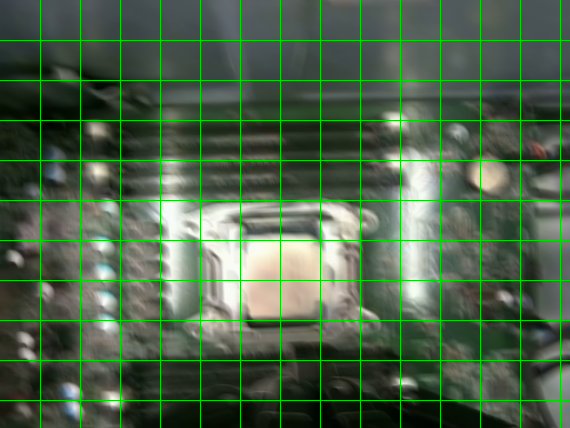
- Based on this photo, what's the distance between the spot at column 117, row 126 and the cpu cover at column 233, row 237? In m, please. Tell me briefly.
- About 0.081 m apart.
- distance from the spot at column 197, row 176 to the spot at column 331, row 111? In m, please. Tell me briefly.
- It comes to 0.079 m.
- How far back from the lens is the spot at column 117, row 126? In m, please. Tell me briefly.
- 0.194 m or so.
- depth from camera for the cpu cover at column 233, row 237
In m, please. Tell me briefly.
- Maybe 0.200 m.
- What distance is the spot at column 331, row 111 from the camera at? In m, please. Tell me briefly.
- Approximately 0.204 m.
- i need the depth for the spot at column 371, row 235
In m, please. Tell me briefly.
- It's about 0.209 m away.
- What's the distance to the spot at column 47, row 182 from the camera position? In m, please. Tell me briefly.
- Close to 0.202 m.
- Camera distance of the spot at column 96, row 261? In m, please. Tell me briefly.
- The depth is 0.204 m.
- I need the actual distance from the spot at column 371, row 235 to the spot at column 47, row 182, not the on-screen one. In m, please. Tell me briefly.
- Roughly 0.176 m.
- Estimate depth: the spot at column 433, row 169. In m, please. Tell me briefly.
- The depth is 0.209 m.
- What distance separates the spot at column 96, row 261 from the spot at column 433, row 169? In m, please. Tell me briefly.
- Close to 0.189 m.
